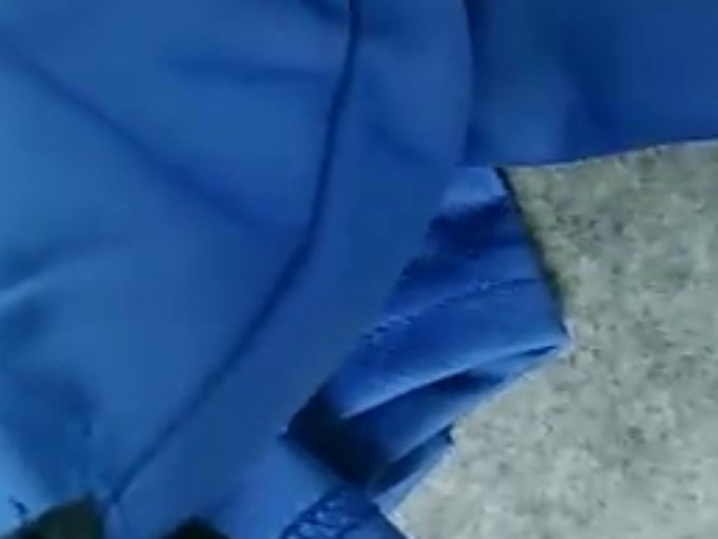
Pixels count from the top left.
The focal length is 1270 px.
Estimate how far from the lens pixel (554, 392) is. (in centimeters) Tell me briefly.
Pixel (554, 392) appears at a camera distance of 21.0 cm.
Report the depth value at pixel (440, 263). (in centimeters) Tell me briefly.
Looking through the camera, pixel (440, 263) is about 19.9 cm away.
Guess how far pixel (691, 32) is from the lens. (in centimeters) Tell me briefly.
The camera is separated from pixel (691, 32) by 17.7 cm.
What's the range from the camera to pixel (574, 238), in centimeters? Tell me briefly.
Pixel (574, 238) appears at a camera distance of 20.3 cm.
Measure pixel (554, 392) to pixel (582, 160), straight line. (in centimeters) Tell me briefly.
The distance of pixel (554, 392) from pixel (582, 160) is about 4.1 cm.
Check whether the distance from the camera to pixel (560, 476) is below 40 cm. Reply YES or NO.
YES
